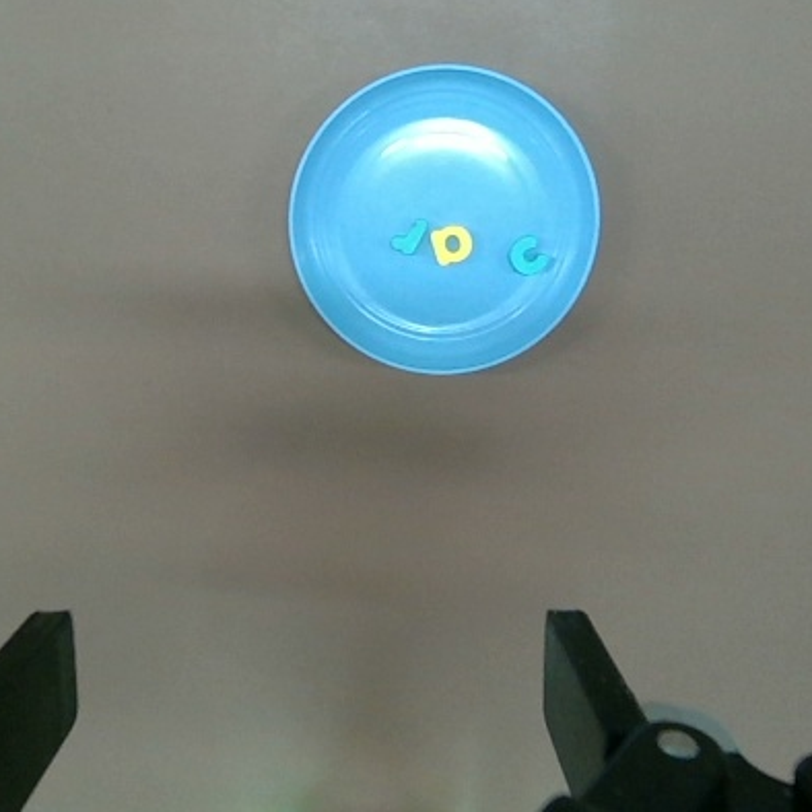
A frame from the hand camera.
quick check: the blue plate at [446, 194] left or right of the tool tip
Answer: right
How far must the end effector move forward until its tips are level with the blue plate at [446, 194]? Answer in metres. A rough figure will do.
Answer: 0.37 metres
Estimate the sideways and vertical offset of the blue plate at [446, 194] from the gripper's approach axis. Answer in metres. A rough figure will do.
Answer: right: 0.06 metres, then up: 0.12 metres
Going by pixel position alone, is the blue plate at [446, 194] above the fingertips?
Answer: yes
